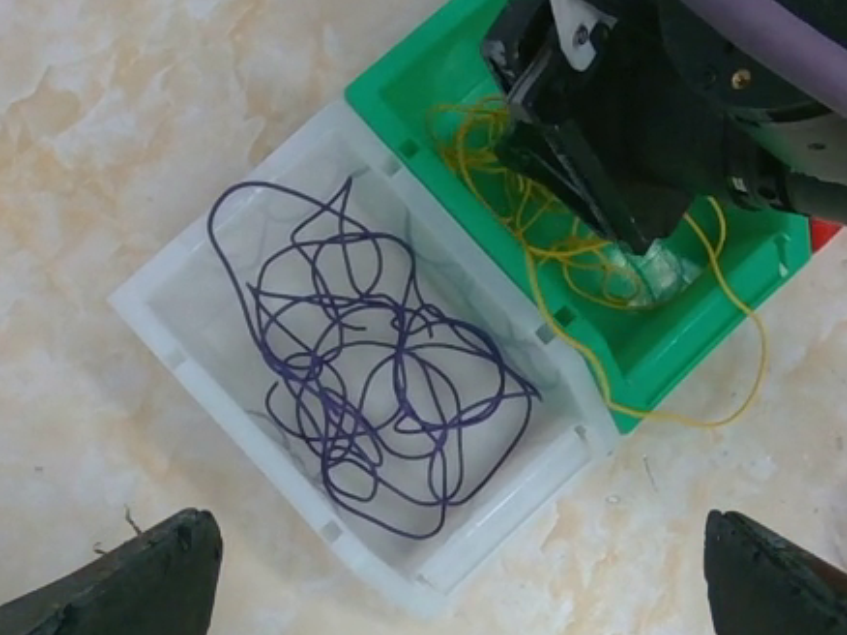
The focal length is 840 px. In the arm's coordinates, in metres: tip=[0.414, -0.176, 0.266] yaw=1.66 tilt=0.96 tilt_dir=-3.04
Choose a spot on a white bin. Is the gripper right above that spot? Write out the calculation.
White bin: pixel (157, 318)
Where the gripper would land: (463, 518)
Gap right in the picture ≈ -0.119 m
Gap up in the picture ≈ 0.076 m
Picture right, in the arm's axes = (cos(yaw), sin(yaw)) = (cos(1.66), sin(1.66)) = (-0.089, 0.996)
Picture up, in the arm's axes = (-sin(yaw), cos(yaw)) = (-0.996, -0.089)
Move = gap right × picture right + gap up × picture up = -0.119 × (-0.089, 0.996) + 0.076 × (-0.996, -0.089) = (-0.065, -0.125) m
Target = tip + move = (0.414, -0.176) + (-0.065, -0.125) = (0.349, -0.301) m
Length of the move = √((-0.065)² + (-0.125)²) = 0.141 m
Lined up (within 0.02 m)? 0.141 ≥ 0.02, so no
